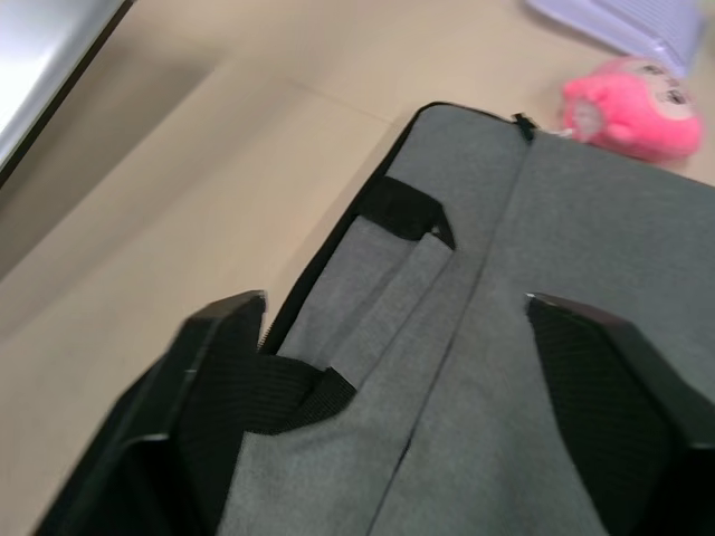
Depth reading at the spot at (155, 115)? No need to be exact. 13 inches
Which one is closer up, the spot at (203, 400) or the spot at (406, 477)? the spot at (203, 400)
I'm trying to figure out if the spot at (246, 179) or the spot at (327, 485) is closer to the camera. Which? the spot at (327, 485)
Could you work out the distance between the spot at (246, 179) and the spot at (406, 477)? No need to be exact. 8 inches
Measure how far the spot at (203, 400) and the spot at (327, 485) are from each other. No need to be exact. 5 inches
